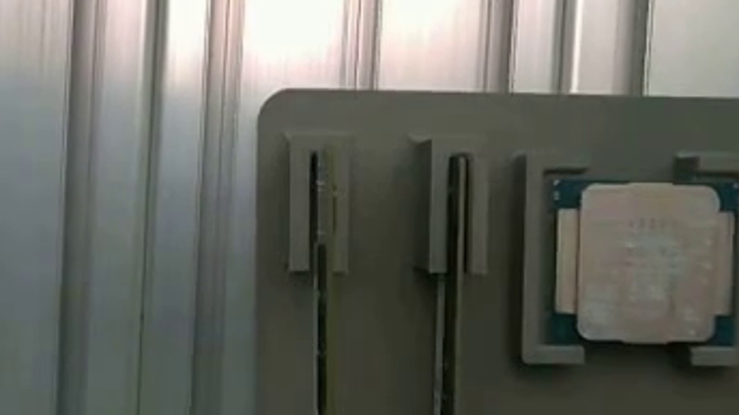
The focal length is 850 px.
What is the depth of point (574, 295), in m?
0.228
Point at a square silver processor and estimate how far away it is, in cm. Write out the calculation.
Position in the image: (645, 250)
Opposite edges: (557, 263), (731, 263)
Size in the image = 731 - 557 = 174 px
True size ~ 4.8 cm
Distance from the camera = focal length * true size / size in the image = 850 * 4.8 / 174 = 23.4 cm
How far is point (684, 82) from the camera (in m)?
0.247
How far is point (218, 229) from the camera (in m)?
0.247
